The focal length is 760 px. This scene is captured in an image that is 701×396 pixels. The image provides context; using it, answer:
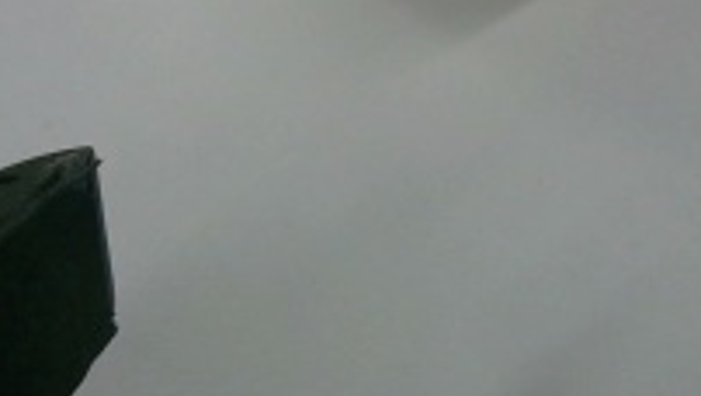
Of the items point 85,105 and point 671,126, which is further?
point 85,105

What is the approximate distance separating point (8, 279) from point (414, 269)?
0.131 metres

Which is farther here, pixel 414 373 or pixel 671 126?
pixel 671 126

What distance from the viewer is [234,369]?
7.24 inches

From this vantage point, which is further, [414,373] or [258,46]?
[258,46]

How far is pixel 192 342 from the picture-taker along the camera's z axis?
0.190 m

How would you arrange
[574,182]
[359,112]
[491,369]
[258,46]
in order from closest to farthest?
[491,369], [574,182], [359,112], [258,46]

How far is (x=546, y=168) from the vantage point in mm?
214

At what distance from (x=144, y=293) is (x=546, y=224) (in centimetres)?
10.6

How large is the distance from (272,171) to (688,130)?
4.92 inches

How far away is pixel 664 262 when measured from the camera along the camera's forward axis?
0.629 ft

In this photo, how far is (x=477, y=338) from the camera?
18.3 cm

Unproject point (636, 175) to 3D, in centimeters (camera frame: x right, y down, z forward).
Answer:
(8.2, -0.6, 21.0)

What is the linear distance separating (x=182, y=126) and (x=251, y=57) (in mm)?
36

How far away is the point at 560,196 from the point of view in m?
0.208

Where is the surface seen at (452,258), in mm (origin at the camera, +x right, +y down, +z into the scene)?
(27, 16, 198)

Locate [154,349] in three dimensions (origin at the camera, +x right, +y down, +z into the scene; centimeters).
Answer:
(-4.6, 3.6, 18.9)

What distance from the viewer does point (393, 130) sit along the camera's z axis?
22.8cm

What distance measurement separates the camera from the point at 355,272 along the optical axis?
0.648 feet

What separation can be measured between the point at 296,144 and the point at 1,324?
6.07 inches

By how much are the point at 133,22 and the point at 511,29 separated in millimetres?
133

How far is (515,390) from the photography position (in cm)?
17.5

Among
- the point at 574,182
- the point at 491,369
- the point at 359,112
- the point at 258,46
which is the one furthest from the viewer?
the point at 258,46
